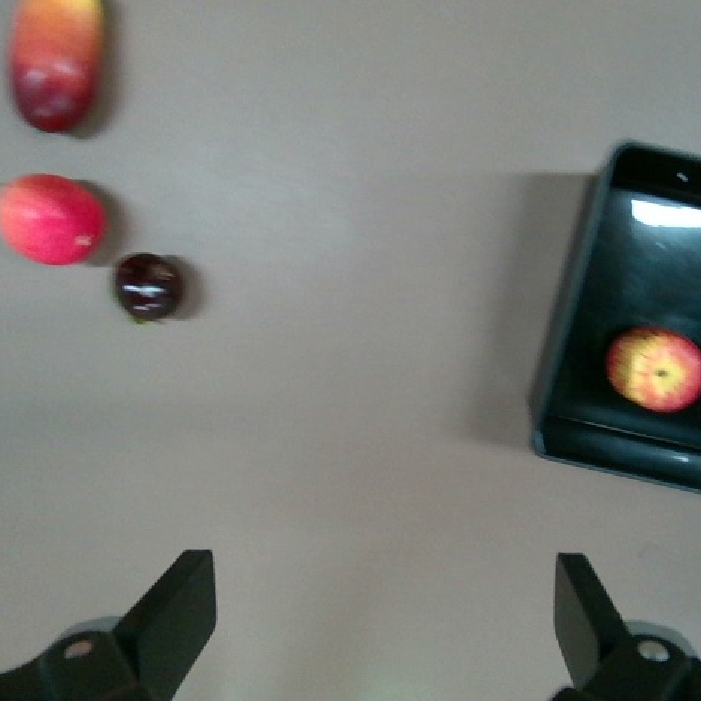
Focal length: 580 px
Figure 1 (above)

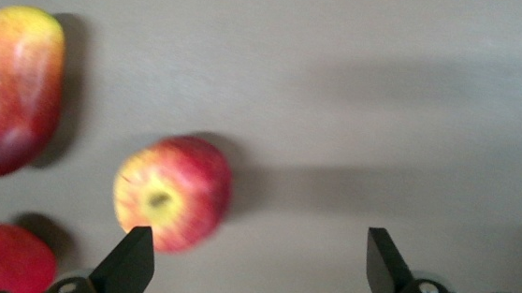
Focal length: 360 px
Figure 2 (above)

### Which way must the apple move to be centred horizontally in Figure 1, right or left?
left

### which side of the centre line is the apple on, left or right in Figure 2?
left

